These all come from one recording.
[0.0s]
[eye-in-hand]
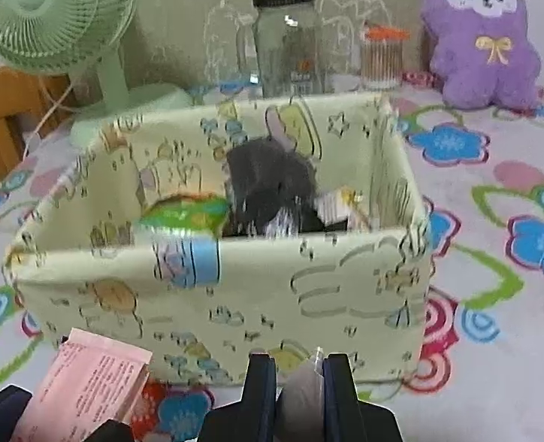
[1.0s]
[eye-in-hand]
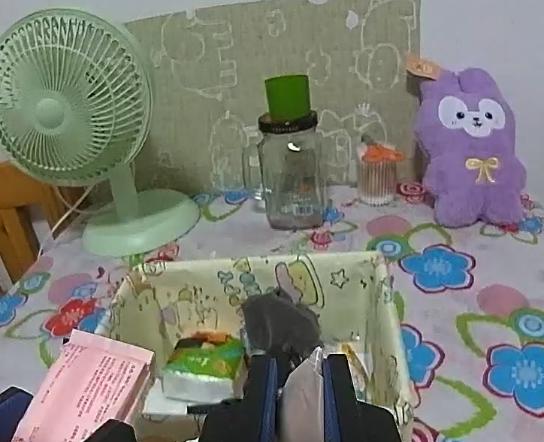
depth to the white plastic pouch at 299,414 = 10.9 cm
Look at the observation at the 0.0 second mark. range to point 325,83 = 53.3 cm
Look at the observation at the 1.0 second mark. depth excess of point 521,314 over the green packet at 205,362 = 7.3 cm
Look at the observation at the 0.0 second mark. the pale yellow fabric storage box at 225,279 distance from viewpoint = 18.2 cm
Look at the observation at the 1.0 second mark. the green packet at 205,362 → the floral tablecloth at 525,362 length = 26.0 cm
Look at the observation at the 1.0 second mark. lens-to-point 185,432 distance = 21.4 cm
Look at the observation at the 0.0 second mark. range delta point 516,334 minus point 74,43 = -21.0 cm
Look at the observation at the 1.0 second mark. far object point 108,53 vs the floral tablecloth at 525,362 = point 108,53
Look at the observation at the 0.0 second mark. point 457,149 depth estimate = 41.3 cm
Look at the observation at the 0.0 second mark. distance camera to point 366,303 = 18.5 cm
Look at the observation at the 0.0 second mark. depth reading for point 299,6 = 46.8 cm
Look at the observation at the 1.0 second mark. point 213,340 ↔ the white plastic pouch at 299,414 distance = 24.0 cm
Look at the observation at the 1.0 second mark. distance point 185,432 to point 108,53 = 38.5 cm
